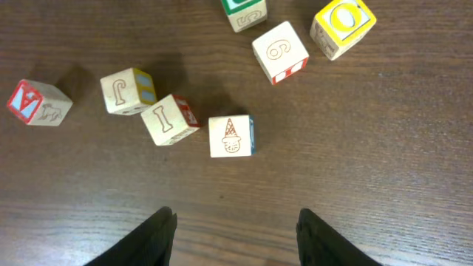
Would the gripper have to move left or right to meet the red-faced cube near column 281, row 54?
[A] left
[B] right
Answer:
[B]
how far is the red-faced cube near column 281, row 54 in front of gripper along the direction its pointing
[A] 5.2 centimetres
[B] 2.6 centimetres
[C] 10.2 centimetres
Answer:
[C]
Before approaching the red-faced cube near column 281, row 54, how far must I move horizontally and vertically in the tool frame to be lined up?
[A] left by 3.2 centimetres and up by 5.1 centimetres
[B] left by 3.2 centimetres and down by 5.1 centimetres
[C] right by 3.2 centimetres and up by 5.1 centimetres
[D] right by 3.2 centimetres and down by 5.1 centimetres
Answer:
[C]
